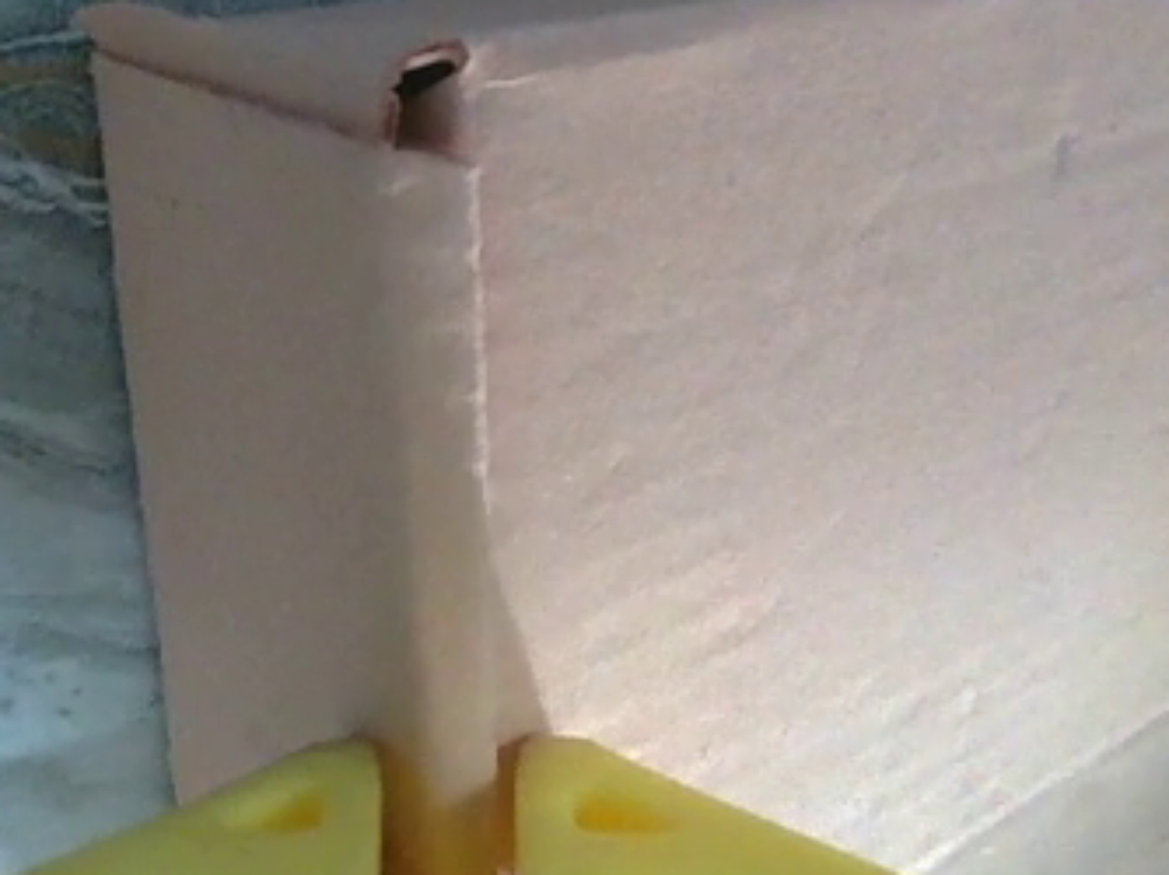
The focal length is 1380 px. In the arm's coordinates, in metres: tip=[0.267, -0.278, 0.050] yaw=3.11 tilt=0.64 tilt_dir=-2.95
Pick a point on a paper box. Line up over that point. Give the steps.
Paper box: pixel (803, 376)
Going straight down, the gripper lands at: (280, 680)
Offset right in the picture ≈ 0.030 m
Offset up in the picture ≈ 0.027 m
Picture right, in the arm's axes = (cos(yaw), sin(yaw)) = (cos(3.11), sin(3.11)) = (-1.000, 0.032)
Picture up, in the arm's axes = (-sin(yaw), cos(yaw)) = (-0.032, -1.000)
Move = offset right × picture right + offset up × picture up = 0.030 × (-1.000, 0.032) + 0.027 × (-0.032, -1.000) = (-0.031, -0.026) m
New position = tip + move = (0.267, -0.278) + (-0.031, -0.026) = (0.236, -0.304) m
Distance to move = √((-0.031)² + (-0.026)²) = 0.040 m
Lined up to begin with (within 0.02 m)? 0.040 ≥ 0.02, so no
